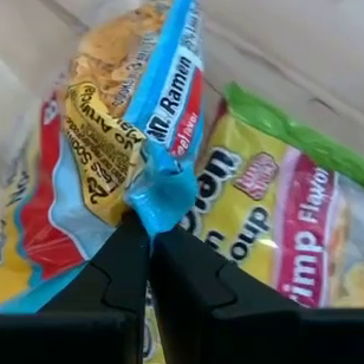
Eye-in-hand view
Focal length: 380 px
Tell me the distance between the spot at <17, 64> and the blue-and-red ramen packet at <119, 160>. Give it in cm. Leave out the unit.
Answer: 16
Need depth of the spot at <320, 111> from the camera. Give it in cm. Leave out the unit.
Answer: 19
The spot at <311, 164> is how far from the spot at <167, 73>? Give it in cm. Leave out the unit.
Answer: 7
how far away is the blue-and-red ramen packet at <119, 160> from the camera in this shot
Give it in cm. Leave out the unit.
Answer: 10
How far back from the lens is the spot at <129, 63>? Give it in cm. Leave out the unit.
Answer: 12
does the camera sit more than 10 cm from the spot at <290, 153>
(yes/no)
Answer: yes
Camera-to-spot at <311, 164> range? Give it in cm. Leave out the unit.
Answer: 15
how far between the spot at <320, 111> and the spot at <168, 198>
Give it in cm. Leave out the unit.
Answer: 11
